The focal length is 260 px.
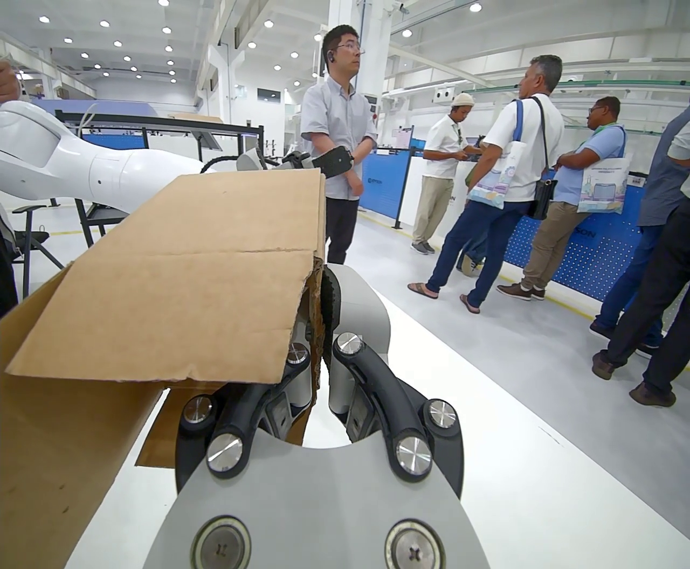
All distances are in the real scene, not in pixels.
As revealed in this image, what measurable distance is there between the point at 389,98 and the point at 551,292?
513.7cm

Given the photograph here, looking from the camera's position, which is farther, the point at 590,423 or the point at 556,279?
the point at 556,279

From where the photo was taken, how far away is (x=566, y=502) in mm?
266

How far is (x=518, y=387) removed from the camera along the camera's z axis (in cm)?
130.7

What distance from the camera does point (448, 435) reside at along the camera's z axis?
0.07 meters

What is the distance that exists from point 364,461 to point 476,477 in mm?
343

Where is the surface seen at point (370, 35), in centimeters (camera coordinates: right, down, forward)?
(46.8, -302.4, 308.0)

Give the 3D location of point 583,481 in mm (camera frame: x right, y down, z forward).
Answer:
(309, 249, 286)

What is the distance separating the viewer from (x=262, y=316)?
0.240 ft

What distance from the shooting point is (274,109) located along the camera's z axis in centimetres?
525.2

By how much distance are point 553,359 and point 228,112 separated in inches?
241.50

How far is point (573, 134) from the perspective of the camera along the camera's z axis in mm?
3296

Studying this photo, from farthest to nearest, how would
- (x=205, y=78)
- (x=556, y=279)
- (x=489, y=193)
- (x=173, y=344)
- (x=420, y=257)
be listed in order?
(x=205, y=78) > (x=420, y=257) > (x=556, y=279) > (x=489, y=193) > (x=173, y=344)

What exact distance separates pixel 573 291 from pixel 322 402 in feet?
9.42

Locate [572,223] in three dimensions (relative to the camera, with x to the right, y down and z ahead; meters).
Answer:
(1.703, -0.390, 1.751)

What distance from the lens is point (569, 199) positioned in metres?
1.68

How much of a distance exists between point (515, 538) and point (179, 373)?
1.211 ft

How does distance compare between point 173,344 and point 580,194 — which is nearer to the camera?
point 173,344

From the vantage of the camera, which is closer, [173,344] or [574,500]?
[173,344]

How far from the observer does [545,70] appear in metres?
1.34

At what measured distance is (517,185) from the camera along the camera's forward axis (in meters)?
1.51

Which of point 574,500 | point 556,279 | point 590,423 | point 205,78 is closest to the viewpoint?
point 574,500

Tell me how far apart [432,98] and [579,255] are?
14.625 feet
